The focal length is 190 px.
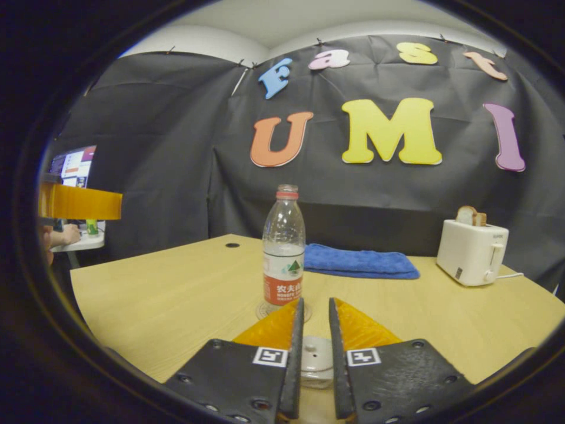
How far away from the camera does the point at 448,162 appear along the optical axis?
1.450 feet

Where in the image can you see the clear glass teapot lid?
(316, 359)

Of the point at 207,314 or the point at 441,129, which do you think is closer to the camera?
the point at 207,314

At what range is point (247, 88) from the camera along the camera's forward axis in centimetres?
98.8

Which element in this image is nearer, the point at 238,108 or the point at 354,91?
the point at 354,91

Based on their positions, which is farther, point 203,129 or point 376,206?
point 203,129

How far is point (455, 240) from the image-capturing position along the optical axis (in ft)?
1.179

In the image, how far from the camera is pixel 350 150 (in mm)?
672

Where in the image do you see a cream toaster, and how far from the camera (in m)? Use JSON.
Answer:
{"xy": [471, 252], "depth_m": 0.271}

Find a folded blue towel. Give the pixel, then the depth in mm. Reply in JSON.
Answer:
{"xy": [359, 262], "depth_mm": 481}

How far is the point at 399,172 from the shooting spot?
1.848 ft

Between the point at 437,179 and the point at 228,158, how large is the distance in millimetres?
937

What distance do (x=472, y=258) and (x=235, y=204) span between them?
101.2cm

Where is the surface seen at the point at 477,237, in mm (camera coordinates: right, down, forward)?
(422, 49, 260)

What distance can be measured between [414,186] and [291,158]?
1.688ft

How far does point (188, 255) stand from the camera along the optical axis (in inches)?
25.28

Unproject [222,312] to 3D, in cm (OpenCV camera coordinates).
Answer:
(-11.2, 19.2, 28.4)

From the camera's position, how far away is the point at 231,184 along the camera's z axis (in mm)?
994

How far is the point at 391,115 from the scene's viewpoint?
1.816 ft

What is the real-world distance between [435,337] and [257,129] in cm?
109.6

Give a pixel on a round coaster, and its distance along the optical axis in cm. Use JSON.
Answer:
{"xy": [262, 311], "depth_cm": 29.6}
